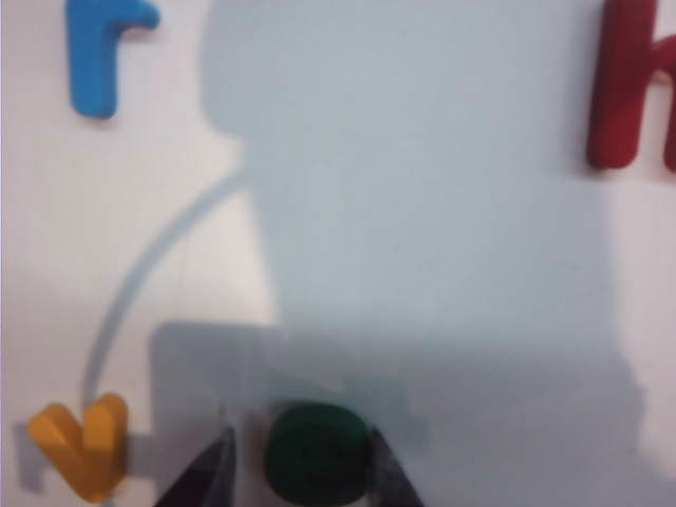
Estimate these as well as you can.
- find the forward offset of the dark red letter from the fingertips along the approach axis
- 1.1 inches
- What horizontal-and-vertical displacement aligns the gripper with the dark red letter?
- 2.3 inches to the right, 2.6 inches up
